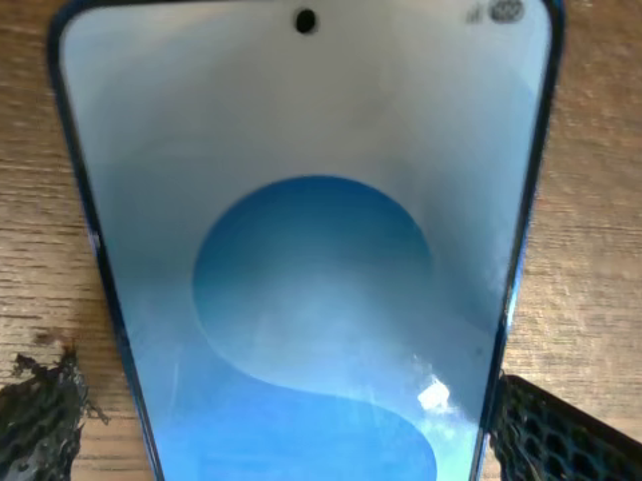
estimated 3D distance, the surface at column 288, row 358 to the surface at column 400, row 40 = 61 millimeters
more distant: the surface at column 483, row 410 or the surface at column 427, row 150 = the surface at column 483, row 410
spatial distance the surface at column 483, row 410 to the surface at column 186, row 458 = 68 millimeters
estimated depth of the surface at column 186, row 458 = 97 millimeters
